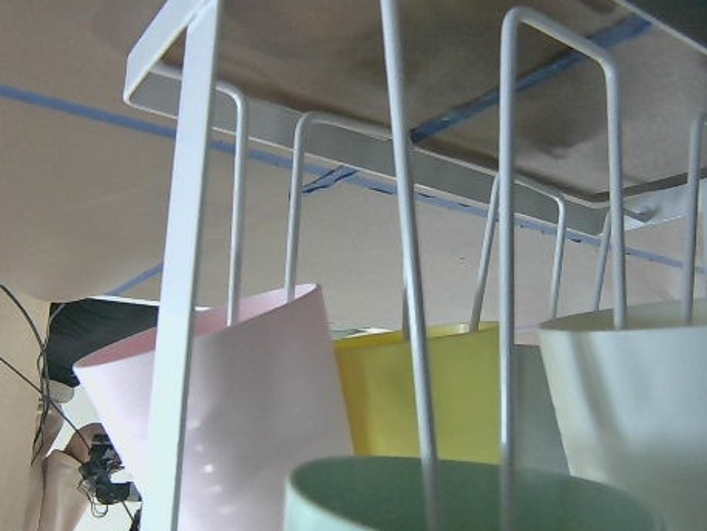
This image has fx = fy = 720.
Say how far point (5, 175) is from point (477, 187). (in inches) Leave out the unit.
8.6
Depth of point (334, 34) from the viewer (inches)? Leave out the unit.
8.3
Is the camera closer to point (380, 463) than to point (99, 215)? Return a boolean.
true
Of point (5, 175) and point (520, 108), which sits deeper in the scene?
point (5, 175)
